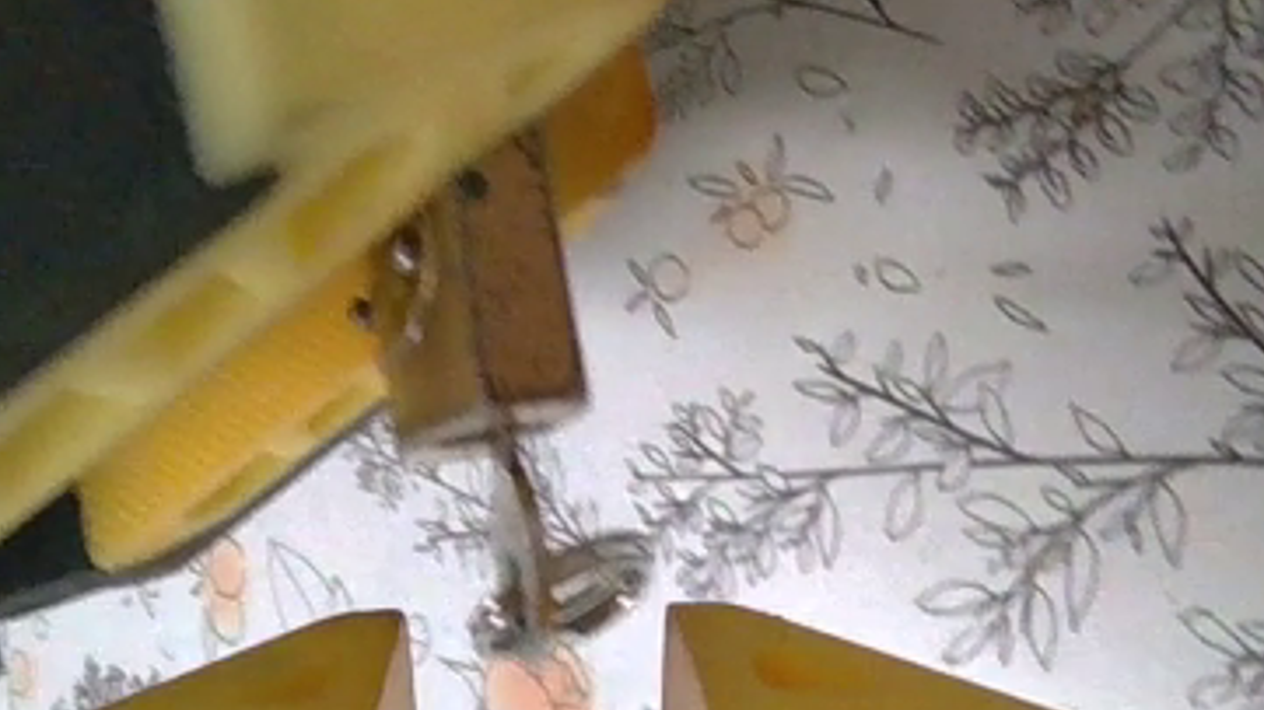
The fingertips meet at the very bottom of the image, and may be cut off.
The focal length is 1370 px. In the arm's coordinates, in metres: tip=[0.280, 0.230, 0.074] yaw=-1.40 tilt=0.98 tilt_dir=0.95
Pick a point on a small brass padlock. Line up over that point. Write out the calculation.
Small brass padlock: pixel (488, 316)
Going straight down, the gripper lands at: (981, 593)
Error right in the image: about 0.002 m
Error up in the image: about 0.025 m
Image right, in the arm's axes = (cos(yaw), sin(yaw)) = (cos(-1.40), sin(-1.40)) = (0.170, -0.985)
Image up, in the arm's axes = (-sin(yaw), cos(yaw)) = (0.985, 0.170)
Move = error right * image right + error up * image up = 0.002 * (0.170, -0.985) + 0.025 * (0.985, 0.170) = (0.025, 0.002) m
Target = tip + move = (0.280, 0.230) + (0.025, 0.002) = (0.305, 0.232) m
Length of the move = sqrt(0.025^2 + 0.002^2) = 0.025 m
Already lined up (within 0.02 m)? 0.025 >= 0.02, so no
